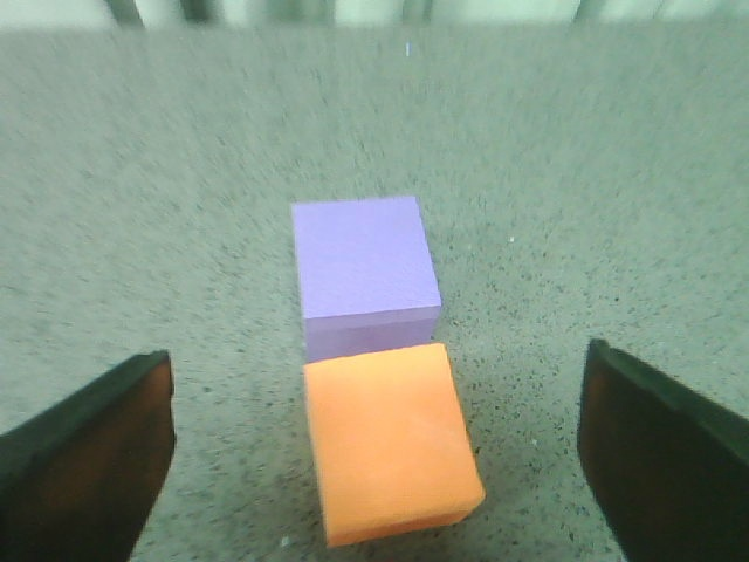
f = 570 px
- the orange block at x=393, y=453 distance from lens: 8.4 in
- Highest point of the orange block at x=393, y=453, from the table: 2.3 in
